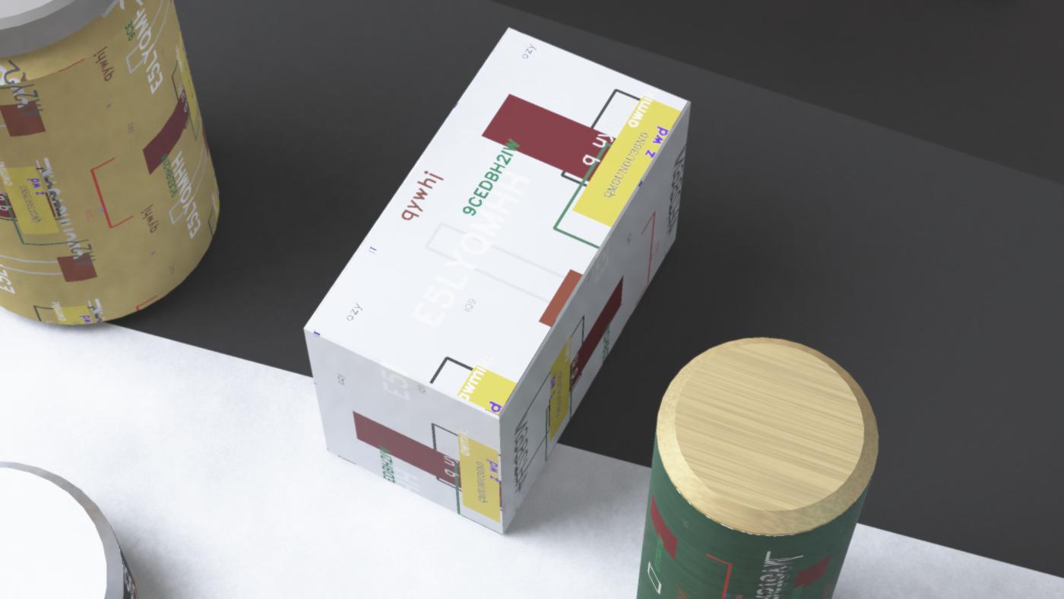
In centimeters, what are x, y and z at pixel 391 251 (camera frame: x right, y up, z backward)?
(-4.0, 1.4, -55.8)

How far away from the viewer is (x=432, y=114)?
0.68 meters

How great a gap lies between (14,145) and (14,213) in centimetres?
3.5

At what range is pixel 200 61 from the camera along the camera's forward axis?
2.270 feet

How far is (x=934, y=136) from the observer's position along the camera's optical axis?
69.73 inches

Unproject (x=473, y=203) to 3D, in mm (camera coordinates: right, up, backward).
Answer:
(-17, 28, -566)

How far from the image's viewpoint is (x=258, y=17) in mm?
702

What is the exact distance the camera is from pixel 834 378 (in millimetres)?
470

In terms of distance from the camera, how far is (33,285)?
0.61 m

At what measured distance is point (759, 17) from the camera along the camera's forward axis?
184.4cm

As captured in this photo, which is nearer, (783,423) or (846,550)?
(783,423)

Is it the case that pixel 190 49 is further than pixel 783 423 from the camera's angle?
Yes

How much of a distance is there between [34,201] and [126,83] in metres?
0.05

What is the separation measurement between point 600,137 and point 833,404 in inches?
5.67

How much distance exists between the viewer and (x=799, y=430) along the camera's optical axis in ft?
1.52

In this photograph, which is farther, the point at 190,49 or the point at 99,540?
the point at 190,49

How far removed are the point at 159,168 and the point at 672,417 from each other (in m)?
0.20

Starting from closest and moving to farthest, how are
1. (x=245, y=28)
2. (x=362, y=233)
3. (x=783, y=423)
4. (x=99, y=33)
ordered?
1. (x=783, y=423)
2. (x=99, y=33)
3. (x=362, y=233)
4. (x=245, y=28)

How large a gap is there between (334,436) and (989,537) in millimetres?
203

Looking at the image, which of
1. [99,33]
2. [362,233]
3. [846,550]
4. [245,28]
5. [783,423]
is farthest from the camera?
[245,28]

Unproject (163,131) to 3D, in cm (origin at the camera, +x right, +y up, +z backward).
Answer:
(-10.9, 5.0, -57.8)

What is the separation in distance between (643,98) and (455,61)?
0.407 ft

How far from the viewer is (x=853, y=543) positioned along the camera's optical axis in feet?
1.95
